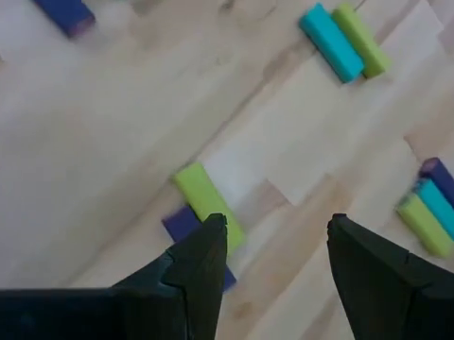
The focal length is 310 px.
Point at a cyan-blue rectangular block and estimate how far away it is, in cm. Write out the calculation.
Pixel: (318, 25)
Endpoints: (321, 52), (343, 35)
Size in pixels = sqrt((343 - 321)^2 + (52 - 35)^2) = 28 px
Real size ≈ 2.6 cm
Depth = focal length * real size / size in pixels = 310 * 2.6 / 28 = 28.8 cm
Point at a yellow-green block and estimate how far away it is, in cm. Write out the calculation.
Pixel: (206, 202)
Endpoints: (199, 216), (223, 201)
Size in pixels = sqrt((223 - 199)^2 + (216 - 201)^2) = 28 px
Real size ≈ 2.3 cm
Depth = focal length * real size / size in pixels = 310 * 2.3 / 28 = 25.5 cm
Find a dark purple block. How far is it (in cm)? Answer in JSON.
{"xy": [433, 170], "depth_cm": 32.4}
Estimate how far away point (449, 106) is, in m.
0.353
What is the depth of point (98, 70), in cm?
23.5
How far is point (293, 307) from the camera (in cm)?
28.2
